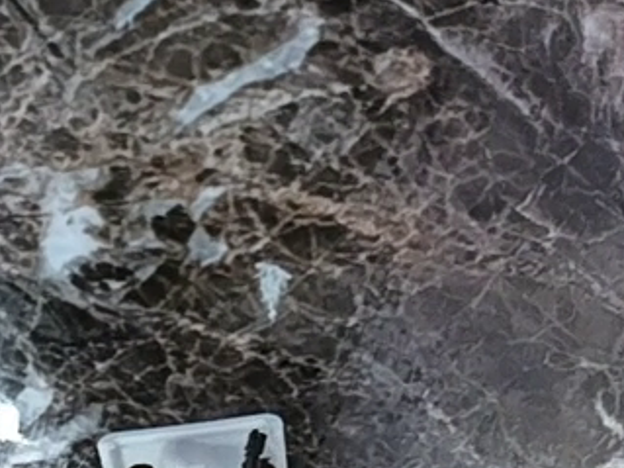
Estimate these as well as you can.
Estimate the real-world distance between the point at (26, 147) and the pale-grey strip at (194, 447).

about 2.1 inches

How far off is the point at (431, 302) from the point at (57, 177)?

about 2.4 inches

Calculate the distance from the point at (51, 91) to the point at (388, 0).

about 1.9 inches

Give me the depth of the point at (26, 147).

about 3.4 inches

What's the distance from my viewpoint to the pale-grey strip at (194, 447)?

about 4.1 inches

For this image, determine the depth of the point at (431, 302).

about 4.2 inches

